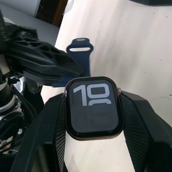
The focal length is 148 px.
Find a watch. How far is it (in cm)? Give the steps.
Pixel: (93, 106)
Endpoints: (91, 77), (95, 139)
Span in pixels = sqrt((95 - 91)**2 + (139 - 77)**2) = 62 px
True span ~ 3.8 cm
Distance from the camera = focal length * true span / span in pixels = 148 * 3.8 / 62 = 9.1 cm
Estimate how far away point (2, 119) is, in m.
0.300
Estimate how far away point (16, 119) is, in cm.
31.2
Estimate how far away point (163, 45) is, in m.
0.144
